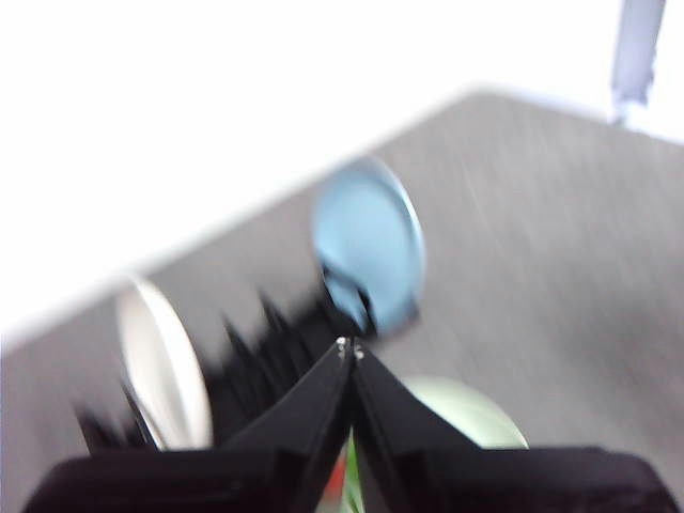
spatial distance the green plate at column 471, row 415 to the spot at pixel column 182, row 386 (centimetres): 29.6
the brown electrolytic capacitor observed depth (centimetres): Not found.
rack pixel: column 268, row 358
